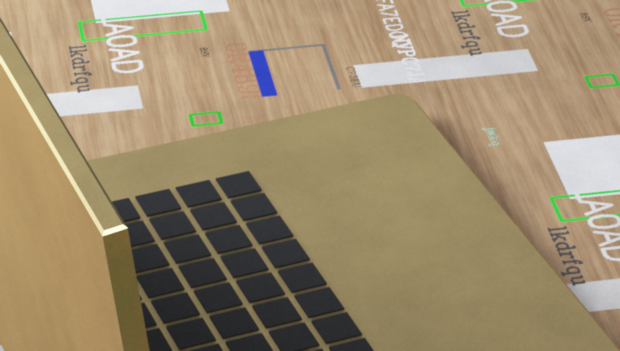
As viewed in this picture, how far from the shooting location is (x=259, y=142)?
1.188 metres

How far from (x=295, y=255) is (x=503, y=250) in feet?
0.294

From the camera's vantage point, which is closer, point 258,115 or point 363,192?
point 363,192

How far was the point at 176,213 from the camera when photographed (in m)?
1.139

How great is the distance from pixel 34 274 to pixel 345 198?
0.252 meters

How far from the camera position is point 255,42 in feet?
4.218

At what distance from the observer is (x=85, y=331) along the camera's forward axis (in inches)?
33.73

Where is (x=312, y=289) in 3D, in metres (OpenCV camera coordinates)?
(0.001, 0.048, 1.094)

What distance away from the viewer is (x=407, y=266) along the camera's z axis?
1.108 metres

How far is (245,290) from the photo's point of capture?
42.99 inches

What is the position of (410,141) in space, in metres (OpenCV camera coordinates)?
(0.046, -0.016, 1.189)

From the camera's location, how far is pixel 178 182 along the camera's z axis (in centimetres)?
116.1

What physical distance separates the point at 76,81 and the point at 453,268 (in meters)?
0.244

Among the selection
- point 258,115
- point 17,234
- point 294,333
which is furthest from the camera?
point 258,115

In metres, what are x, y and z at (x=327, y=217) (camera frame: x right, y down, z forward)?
(0.008, 0.018, 1.139)

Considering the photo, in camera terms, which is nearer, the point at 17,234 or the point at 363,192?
the point at 17,234

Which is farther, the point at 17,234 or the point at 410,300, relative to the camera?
the point at 410,300

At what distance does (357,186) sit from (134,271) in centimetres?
38.3

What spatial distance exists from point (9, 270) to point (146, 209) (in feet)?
0.530

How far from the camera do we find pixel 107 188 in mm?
1158

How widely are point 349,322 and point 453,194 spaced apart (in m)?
0.107

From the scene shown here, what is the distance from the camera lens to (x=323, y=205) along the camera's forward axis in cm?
114.7

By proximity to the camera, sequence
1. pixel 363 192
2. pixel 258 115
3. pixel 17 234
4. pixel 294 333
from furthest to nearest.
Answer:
1. pixel 258 115
2. pixel 363 192
3. pixel 294 333
4. pixel 17 234
